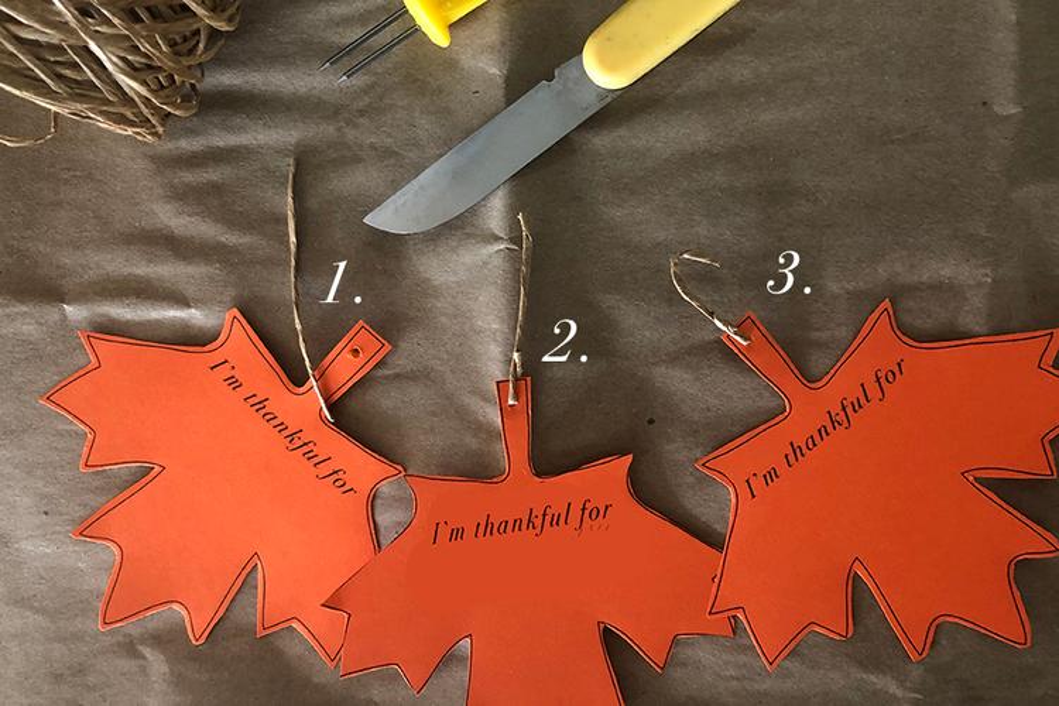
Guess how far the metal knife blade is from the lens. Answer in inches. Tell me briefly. Around 14.8 inches.
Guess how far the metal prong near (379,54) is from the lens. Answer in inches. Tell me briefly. Around 15.0 inches.
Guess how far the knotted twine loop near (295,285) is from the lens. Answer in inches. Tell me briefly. Around 15.1 inches.
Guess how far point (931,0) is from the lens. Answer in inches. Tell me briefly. Around 14.9 inches.
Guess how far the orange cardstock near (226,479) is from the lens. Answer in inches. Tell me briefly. Around 14.9 inches.
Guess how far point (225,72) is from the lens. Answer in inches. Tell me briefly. Around 15.2 inches.
